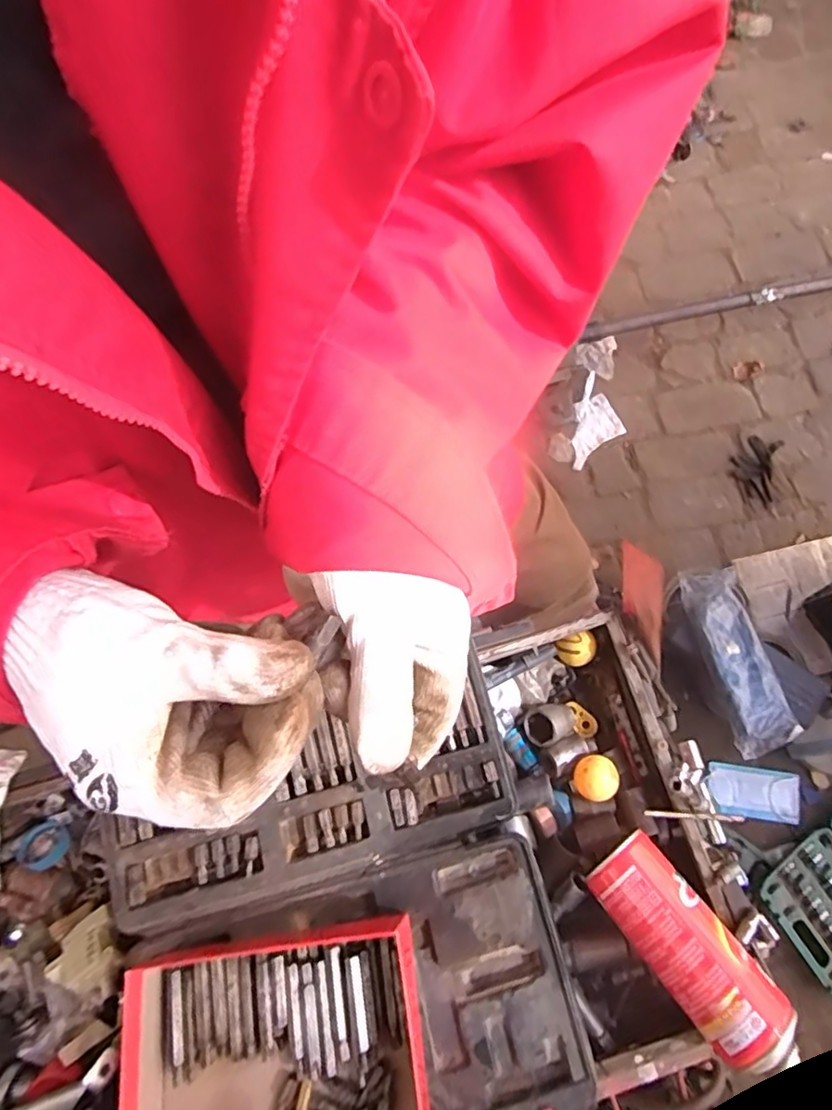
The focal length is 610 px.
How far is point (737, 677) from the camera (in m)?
1.044
